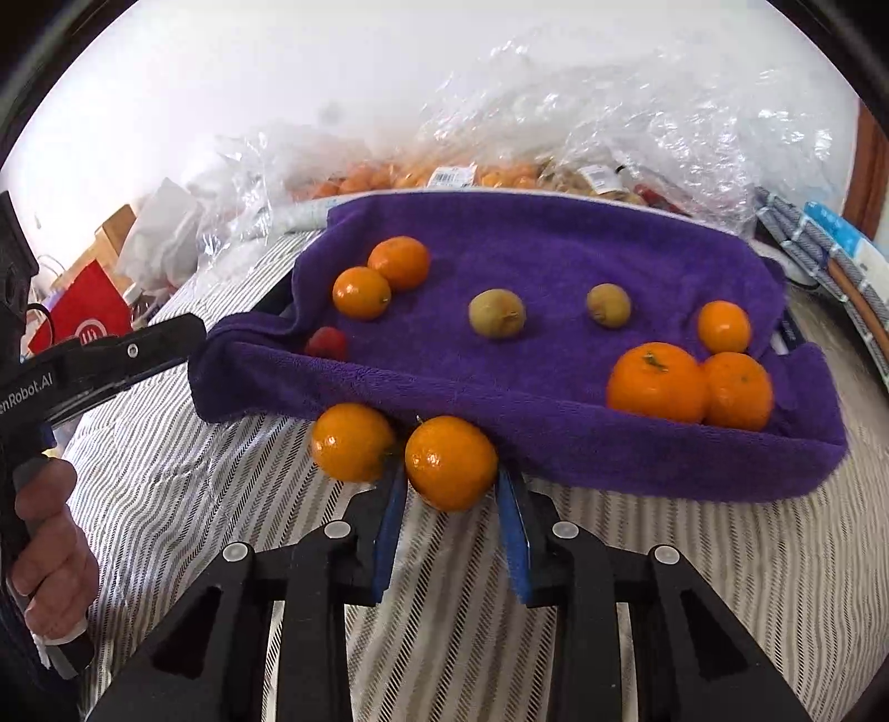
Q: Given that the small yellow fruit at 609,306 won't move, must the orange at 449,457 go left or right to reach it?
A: right
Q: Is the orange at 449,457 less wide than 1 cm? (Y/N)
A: N
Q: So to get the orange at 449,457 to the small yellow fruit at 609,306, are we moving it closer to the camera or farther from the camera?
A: farther
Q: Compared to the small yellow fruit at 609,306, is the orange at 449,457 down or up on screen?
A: down
